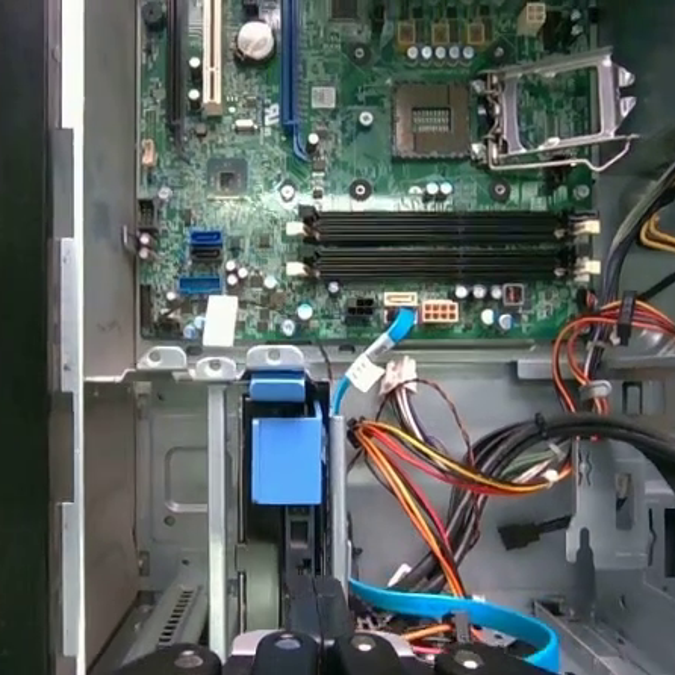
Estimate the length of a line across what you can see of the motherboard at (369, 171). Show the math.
Real size ~ 24.1 cm
Edges: (139, 171), (591, 171)
Size in the image = 591 - 139 = 452 px
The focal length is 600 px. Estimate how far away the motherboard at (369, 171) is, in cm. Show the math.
Distance from the camera = focal length * real size / size in the image = 600 * 24.1 / 452 = 32.0 cm
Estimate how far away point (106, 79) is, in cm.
28.0
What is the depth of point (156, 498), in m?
0.334
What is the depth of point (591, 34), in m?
0.318
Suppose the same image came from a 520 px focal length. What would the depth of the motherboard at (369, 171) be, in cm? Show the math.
Distance from the camera = focal length * real size / size in the image = 520 * 24.1 / 452 = 27.7 cm
